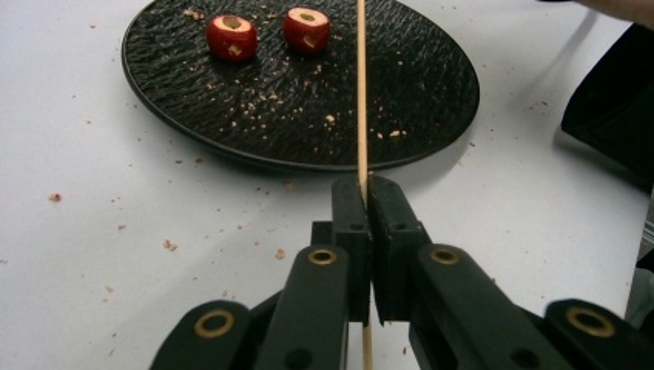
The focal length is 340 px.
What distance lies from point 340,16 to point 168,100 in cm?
15.9

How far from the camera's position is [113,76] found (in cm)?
19.3

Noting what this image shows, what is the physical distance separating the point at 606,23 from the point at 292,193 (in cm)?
42.4

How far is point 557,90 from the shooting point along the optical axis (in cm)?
26.0

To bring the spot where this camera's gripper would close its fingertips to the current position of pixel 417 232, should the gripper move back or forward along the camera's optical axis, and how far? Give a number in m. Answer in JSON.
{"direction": "back", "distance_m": 0.039}

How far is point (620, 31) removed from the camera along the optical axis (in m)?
0.355

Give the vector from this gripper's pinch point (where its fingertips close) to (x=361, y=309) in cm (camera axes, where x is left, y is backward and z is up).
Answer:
(0.2, 3.6, -2.1)

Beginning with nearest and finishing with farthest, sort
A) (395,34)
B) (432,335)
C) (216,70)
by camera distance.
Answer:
(432,335) → (216,70) → (395,34)

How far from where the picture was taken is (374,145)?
163 mm

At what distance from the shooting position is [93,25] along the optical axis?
0.729 feet

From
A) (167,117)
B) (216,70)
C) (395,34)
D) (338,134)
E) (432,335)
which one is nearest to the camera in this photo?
(432,335)

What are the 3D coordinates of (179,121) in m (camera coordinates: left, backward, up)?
(0.065, -0.147, 0.028)

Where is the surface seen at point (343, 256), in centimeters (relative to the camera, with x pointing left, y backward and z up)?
(-0.3, -7.1, -1.5)

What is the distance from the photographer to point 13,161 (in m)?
0.148

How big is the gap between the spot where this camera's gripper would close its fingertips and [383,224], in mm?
35

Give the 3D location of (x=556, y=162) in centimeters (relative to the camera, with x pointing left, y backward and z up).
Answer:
(-14.0, -20.4, 1.4)

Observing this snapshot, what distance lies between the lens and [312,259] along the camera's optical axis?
0.232ft

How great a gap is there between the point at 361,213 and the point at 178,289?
0.082 metres

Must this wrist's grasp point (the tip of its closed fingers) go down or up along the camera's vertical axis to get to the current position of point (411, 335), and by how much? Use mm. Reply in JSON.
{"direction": "down", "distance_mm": 28}

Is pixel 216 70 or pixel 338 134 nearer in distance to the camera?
pixel 338 134

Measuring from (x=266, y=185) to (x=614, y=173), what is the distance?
212 mm

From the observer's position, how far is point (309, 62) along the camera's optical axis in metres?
0.217

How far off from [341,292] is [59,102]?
194 mm

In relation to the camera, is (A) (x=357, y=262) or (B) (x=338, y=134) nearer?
(A) (x=357, y=262)

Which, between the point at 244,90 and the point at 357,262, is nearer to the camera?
the point at 357,262

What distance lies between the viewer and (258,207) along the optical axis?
0.152 meters

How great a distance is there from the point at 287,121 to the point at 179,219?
0.072 m
